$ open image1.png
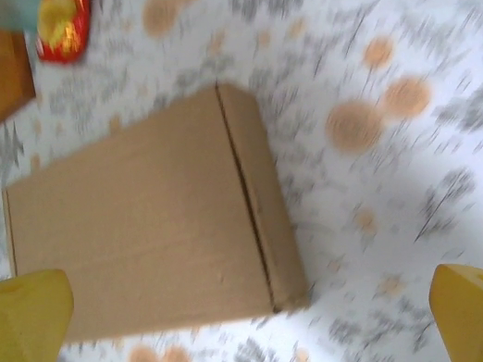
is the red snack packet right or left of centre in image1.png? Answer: left
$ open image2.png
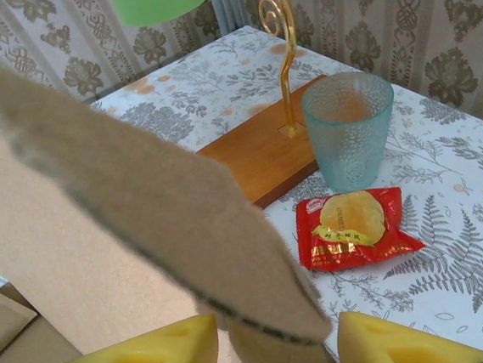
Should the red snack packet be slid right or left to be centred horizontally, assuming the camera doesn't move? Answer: left
